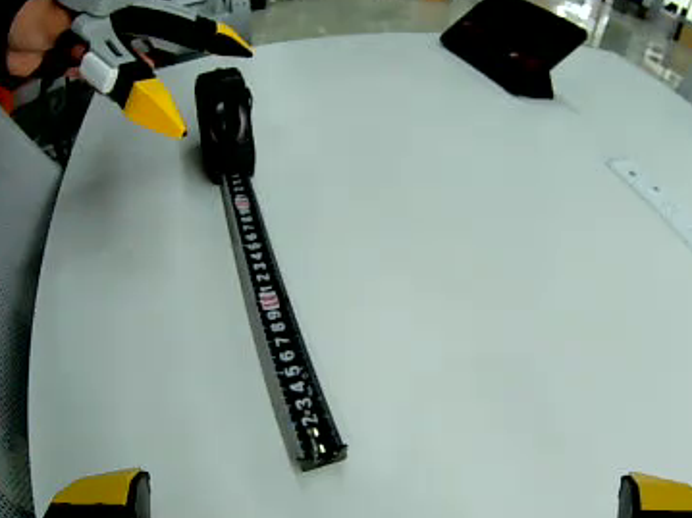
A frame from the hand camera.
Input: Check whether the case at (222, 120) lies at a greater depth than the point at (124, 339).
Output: Yes
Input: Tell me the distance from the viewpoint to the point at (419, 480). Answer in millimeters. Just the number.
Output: 182
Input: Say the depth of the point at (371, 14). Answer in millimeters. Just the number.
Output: 2988
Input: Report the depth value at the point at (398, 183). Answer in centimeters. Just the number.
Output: 33.7
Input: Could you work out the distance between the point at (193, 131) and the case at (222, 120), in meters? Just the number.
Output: 0.111
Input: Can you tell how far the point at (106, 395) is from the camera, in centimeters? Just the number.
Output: 20.9
